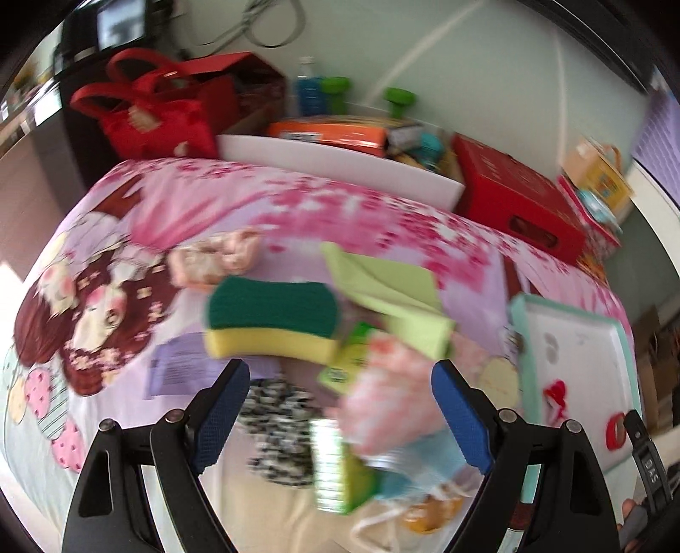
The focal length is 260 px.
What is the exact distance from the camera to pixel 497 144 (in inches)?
20.20

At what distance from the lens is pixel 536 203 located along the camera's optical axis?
1.234ft

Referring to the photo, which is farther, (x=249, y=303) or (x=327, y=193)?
(x=327, y=193)

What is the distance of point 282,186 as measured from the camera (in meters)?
0.334

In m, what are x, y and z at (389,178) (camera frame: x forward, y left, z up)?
(0.364, -0.077, 0.174)

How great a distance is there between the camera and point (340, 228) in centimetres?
30.0

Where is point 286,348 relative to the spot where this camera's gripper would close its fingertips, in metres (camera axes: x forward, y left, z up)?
(0.039, 0.035, -0.003)

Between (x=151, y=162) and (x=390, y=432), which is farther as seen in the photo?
(x=151, y=162)

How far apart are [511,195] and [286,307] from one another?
0.446m

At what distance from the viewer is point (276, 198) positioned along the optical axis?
31.6 cm

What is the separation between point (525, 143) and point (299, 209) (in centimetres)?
64.4

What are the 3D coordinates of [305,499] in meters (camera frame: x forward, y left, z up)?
(0.144, 0.024, -0.149)

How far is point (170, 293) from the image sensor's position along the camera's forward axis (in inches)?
8.65

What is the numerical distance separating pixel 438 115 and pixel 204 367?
2.270ft

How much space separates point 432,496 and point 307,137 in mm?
488

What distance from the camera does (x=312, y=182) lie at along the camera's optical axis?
1.144ft

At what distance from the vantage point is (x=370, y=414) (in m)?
0.130

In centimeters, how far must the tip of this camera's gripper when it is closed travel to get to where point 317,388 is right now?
7.9

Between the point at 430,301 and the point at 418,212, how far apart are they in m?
0.151

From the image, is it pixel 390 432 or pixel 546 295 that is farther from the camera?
pixel 546 295

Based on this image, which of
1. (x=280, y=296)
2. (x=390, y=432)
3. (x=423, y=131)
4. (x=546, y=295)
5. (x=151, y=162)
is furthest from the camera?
(x=423, y=131)

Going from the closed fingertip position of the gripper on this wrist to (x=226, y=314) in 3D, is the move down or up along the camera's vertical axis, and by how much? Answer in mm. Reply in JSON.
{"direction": "up", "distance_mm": 21}

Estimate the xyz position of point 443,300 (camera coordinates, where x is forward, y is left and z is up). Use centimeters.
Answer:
(26.3, -11.1, -0.8)

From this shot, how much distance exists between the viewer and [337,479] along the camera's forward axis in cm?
12.4

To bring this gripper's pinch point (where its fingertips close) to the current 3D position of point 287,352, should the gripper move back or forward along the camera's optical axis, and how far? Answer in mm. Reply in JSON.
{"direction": "forward", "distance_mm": 41}

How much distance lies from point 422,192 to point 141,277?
0.397 metres

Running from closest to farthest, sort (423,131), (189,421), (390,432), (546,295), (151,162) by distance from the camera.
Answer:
(189,421), (390,432), (546,295), (151,162), (423,131)
